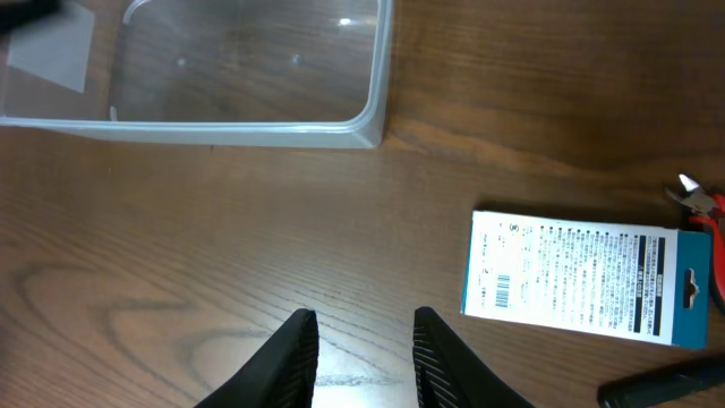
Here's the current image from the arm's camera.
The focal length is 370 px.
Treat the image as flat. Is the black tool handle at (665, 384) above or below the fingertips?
In the image, the black tool handle at (665, 384) is below the fingertips.
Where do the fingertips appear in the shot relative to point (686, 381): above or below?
The fingertips appear above point (686, 381) in the shot.
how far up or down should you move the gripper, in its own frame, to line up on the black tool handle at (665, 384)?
It's 14.2 centimetres down in the gripper's frame.
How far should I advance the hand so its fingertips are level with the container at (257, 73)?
29.0 centimetres from the fingertips.
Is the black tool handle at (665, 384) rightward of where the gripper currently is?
Yes
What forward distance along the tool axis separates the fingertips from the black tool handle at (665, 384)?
About 10.2 centimetres, forward only.
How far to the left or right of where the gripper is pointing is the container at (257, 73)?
9.7 centimetres to the left, approximately.
